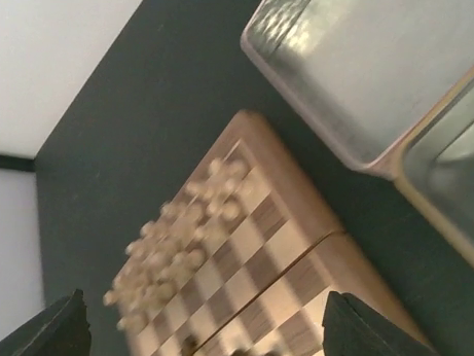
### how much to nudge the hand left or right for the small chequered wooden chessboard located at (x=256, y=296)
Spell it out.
Two inches right

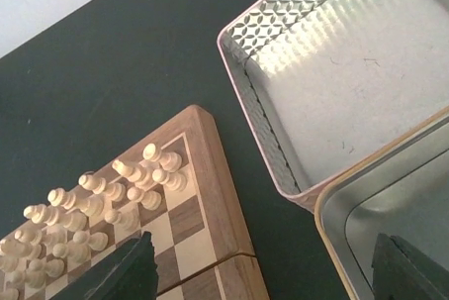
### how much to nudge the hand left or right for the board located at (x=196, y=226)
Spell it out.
Two inches left

